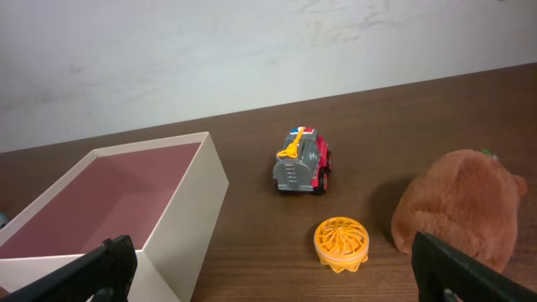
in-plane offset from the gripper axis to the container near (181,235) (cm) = left: 9 and down: 12
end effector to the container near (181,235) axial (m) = 0.14
